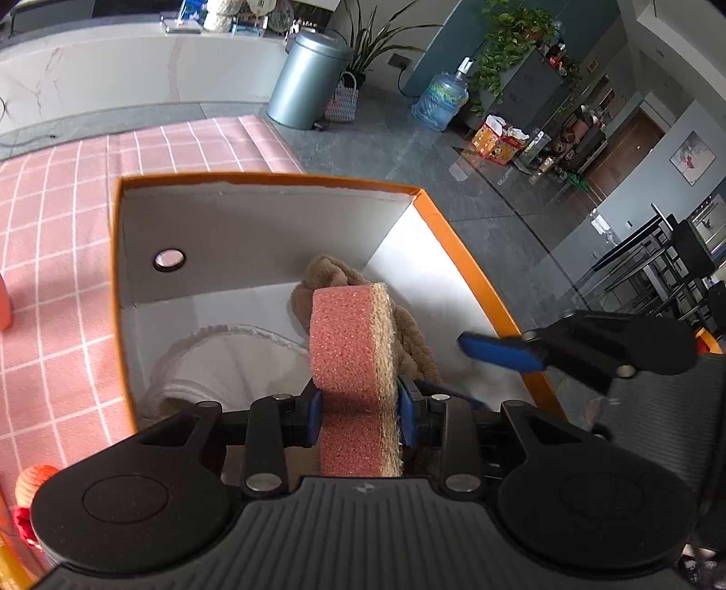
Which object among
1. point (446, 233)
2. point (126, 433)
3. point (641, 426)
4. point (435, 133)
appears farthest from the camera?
point (435, 133)

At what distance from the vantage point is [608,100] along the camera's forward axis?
3.04 m

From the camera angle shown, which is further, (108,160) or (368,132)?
(368,132)

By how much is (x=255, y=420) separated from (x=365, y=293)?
0.197 feet

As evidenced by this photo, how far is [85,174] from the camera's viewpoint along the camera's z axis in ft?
0.74

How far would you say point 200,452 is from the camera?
5.8 centimetres

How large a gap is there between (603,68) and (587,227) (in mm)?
2101

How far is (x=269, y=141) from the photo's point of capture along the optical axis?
37.1cm

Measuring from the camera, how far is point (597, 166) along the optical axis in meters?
4.04

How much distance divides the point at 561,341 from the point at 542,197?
9.013 feet

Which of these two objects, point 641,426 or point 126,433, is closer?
point 641,426

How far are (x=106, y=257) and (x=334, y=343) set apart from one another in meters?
0.21

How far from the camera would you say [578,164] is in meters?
3.77

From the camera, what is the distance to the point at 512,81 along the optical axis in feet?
5.97

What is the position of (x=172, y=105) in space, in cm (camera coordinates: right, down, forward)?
(-76.4, -77.9, 102.1)

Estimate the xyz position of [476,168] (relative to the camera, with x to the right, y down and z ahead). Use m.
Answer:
(0.718, -0.850, 1.957)

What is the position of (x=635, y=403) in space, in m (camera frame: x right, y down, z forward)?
(0.112, 0.042, 0.102)

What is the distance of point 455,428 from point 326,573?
4.4 centimetres

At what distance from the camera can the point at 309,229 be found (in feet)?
0.72

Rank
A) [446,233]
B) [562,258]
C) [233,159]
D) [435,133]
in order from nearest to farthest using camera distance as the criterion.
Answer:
1. [446,233]
2. [233,159]
3. [562,258]
4. [435,133]

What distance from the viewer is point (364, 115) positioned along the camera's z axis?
1.65 m

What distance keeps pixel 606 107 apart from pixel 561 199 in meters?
2.26
